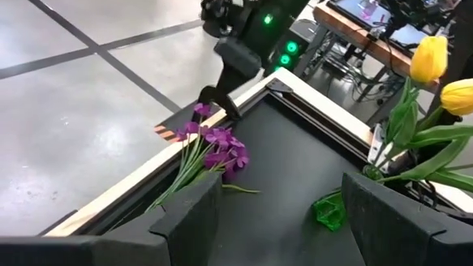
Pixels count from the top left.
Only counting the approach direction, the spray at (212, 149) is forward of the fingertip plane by 29.1 centimetres.
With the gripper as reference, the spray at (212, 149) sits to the left.
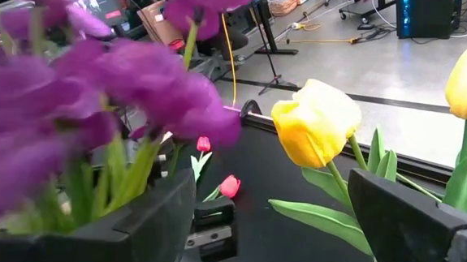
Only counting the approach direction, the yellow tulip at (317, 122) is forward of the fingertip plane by 3.2 centimetres.
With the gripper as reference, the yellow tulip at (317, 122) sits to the right.
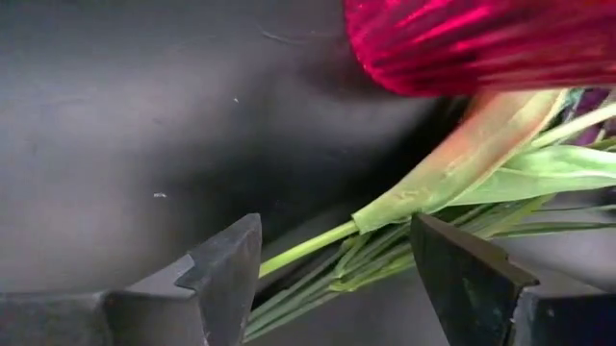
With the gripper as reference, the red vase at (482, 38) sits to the right.
